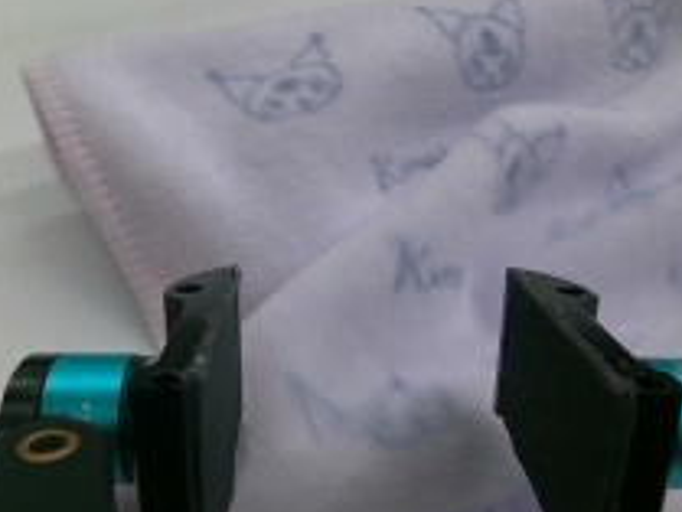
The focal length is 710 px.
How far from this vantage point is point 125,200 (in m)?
0.140

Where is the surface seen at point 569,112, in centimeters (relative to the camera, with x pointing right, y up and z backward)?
(5.6, 3.5, -18.1)

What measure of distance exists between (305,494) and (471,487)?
26 mm

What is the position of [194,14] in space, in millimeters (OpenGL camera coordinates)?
(-48, 78, -233)

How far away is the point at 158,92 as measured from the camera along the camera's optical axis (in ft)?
0.504

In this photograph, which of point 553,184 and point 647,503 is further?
point 553,184

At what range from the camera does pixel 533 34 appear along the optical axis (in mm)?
186

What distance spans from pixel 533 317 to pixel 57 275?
10.8 centimetres

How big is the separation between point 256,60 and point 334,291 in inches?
2.63

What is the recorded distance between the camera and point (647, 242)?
169 mm

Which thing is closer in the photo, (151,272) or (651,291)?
(151,272)

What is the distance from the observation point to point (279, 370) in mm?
110

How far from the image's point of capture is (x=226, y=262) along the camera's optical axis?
13.9 cm

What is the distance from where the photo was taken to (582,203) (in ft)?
0.574

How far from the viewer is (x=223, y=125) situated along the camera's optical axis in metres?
0.156

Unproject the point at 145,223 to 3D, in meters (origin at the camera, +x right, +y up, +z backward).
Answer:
(-0.039, 0.006, -0.140)

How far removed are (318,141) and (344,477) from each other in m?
0.088

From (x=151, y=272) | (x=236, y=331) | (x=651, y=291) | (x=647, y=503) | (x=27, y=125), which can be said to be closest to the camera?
(x=647, y=503)

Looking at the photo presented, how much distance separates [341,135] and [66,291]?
7.1 cm

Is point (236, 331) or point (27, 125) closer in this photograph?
point (236, 331)

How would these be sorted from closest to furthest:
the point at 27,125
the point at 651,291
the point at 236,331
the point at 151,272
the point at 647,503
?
the point at 647,503
the point at 236,331
the point at 151,272
the point at 651,291
the point at 27,125

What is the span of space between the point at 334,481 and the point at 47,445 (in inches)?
1.66

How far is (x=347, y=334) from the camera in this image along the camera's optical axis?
0.401 feet
